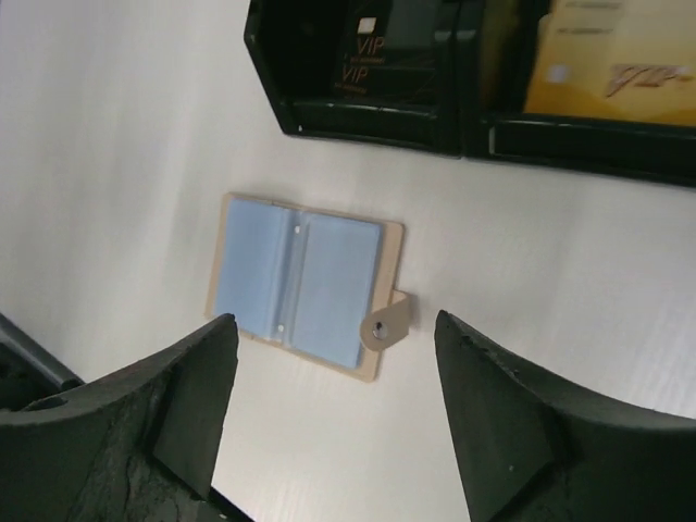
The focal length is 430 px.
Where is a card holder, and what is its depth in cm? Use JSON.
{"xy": [306, 276], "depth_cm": 30.2}
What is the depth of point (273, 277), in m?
0.316
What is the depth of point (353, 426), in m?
0.279
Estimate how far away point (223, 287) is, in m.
0.340
